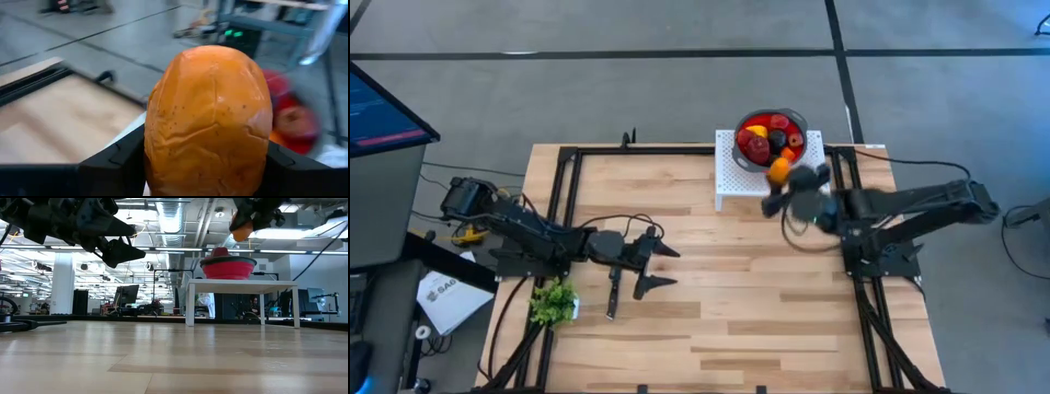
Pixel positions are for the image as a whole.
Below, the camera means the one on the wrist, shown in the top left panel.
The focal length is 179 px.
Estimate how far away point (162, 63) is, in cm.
251.2
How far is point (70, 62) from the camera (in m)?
2.42
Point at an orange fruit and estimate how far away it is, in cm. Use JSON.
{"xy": [209, 122], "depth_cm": 6.1}
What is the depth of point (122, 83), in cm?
207.1
